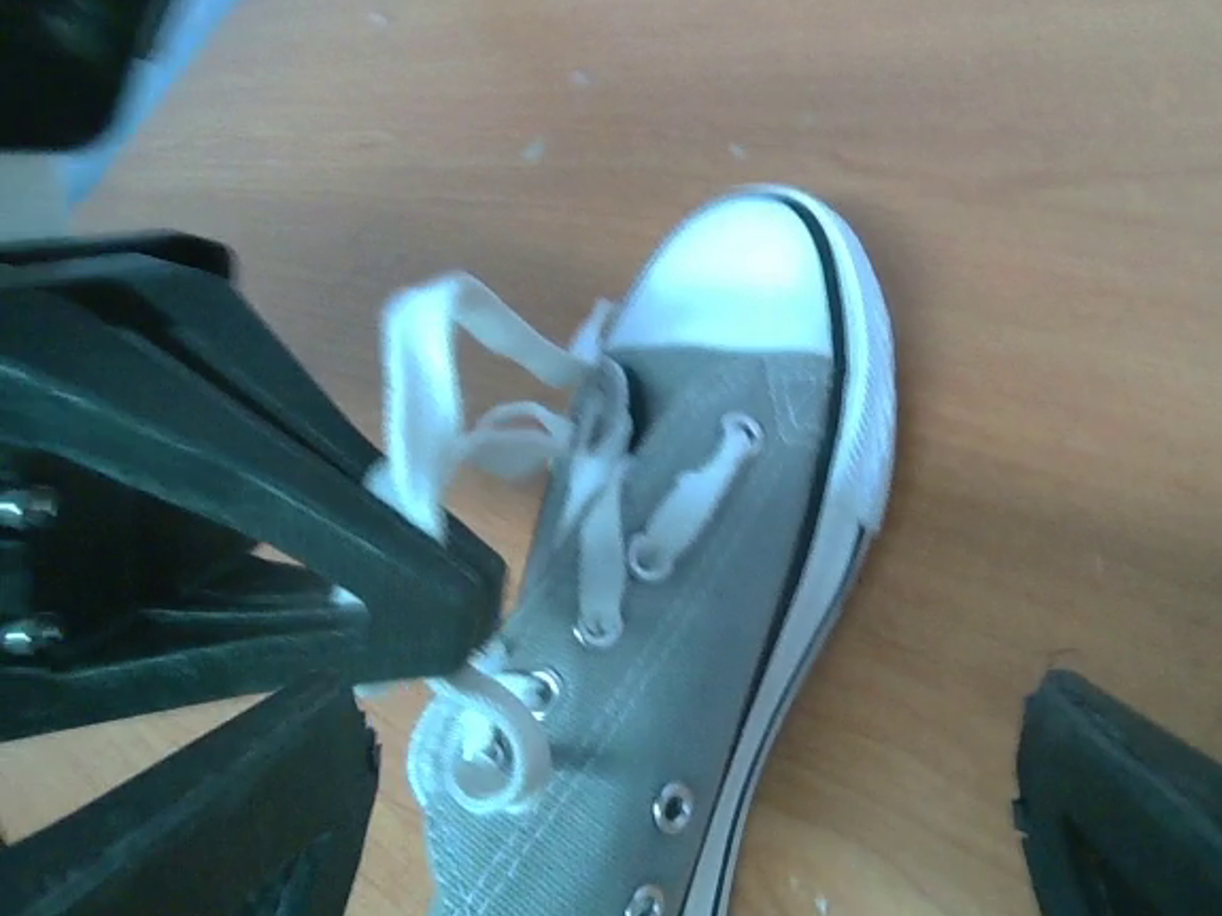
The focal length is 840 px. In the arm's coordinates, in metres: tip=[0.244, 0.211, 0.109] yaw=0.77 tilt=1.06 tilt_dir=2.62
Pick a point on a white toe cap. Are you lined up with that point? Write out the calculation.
White toe cap: at (734, 283)
Spot straight below the gripper: (906, 811)
Error right in the picture ≈ -0.016 m
Error up in the picture ≈ 0.111 m
Picture right, in the arm's axes = (cos(yaw), sin(yaw)) = (cos(0.77), sin(0.77)) = (0.718, 0.696)
Picture up, in the arm's axes = (-sin(yaw), cos(yaw)) = (-0.696, 0.718)
Move = error right · picture right + error up · picture up = -0.016 · (0.718, 0.696) + 0.111 · (-0.696, 0.718) = (-0.089, 0.069) m
New position = tip + move = (0.244, 0.211) + (-0.089, 0.069) = (0.155, 0.280) m
Length of the move = √((-0.089)² + 0.069²) = 0.113 m
Lined up (within 0.02 m)? 0.113 ≥ 0.02, so no
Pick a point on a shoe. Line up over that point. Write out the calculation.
Shoe: at (587, 761)
Spot straight below the gripper: (906, 811)
Error right in the picture ≈ -0.042 m
Error up in the picture ≈ 0.004 m
Picture right, in the arm's axes = (cos(yaw), sin(yaw)) = (cos(0.77), sin(0.77)) = (0.718, 0.696)
Picture up, in the arm's axes = (-sin(yaw), cos(yaw)) = (-0.696, 0.718)
Move = error right · picture right + error up · picture up = -0.042 · (0.718, 0.696) + 0.004 · (-0.696, 0.718) = (-0.033, -0.026) m
New position = tip + move = (0.244, 0.211) + (-0.033, -0.026) = (0.211, 0.185) m
Length of the move = √((-0.033)² + (-0.026)²) = 0.042 m
Already lined up (within 0.02 m)? 0.042 ≥ 0.02, so no
